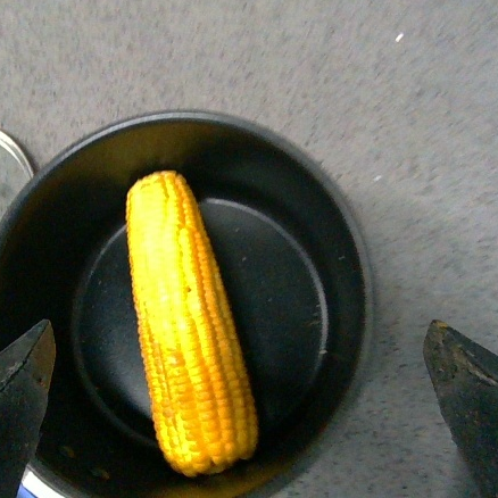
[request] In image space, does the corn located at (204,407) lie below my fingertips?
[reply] yes
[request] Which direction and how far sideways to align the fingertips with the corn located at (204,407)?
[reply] 3mm to the left
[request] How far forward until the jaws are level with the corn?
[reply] about 64mm
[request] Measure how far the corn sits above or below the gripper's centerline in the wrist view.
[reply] 105mm down
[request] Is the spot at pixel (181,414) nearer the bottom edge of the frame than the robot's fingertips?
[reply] yes
